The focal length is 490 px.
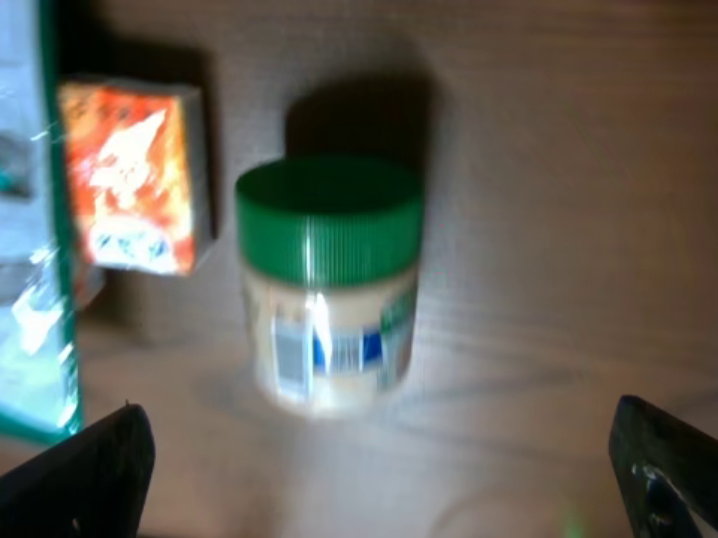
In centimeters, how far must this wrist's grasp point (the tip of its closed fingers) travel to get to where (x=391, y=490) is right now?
23.4

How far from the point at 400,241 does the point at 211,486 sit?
0.830ft

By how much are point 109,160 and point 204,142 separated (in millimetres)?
35

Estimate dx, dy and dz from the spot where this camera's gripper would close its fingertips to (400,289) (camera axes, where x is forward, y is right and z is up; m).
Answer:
(0.069, 0.011, 0.028)

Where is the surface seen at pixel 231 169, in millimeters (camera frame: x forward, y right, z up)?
(208, -54, 42)

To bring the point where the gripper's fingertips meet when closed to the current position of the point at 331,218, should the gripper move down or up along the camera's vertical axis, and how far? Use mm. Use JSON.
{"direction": "up", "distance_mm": 49}

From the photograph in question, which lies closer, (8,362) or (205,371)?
(8,362)

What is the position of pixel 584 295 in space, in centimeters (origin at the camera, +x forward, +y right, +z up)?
(21.7, 10.2, -1.2)

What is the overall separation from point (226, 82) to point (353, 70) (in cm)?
5.0

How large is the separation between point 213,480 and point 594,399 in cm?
24.0

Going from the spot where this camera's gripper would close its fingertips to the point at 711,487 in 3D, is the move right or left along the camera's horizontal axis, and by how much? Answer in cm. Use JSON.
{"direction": "right", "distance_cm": 4.6}

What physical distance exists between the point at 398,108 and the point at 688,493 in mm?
154

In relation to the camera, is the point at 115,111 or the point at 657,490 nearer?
the point at 657,490

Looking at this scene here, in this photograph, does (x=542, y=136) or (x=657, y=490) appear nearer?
(x=657, y=490)

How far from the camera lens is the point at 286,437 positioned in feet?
0.95

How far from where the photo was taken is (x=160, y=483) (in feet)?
1.08

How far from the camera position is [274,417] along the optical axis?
0.927ft

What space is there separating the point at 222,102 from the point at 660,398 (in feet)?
0.82

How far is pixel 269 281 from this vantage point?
158 mm

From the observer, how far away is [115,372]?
0.28 meters

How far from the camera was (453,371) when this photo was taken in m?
0.25

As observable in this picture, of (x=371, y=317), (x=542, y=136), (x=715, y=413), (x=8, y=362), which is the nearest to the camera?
(x=371, y=317)

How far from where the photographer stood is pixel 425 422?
0.27 meters

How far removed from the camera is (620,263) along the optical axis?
0.21 meters

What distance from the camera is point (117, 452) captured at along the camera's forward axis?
3.41 inches

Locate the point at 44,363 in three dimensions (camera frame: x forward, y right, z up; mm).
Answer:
(211, -135, -41)

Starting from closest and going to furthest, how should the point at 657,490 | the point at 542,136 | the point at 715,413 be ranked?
the point at 657,490
the point at 542,136
the point at 715,413
